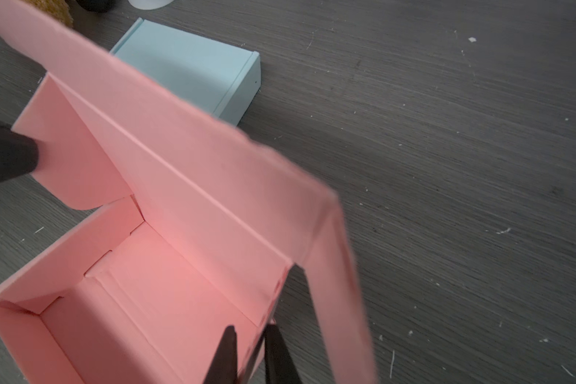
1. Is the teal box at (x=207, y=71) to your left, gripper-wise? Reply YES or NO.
YES
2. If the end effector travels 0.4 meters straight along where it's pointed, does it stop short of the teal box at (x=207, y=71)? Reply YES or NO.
NO
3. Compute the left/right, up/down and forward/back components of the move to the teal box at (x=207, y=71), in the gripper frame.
0.040 meters to the left, 0.082 meters up, 0.205 meters forward
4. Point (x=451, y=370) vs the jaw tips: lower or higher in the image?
lower
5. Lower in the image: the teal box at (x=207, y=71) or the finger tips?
the finger tips
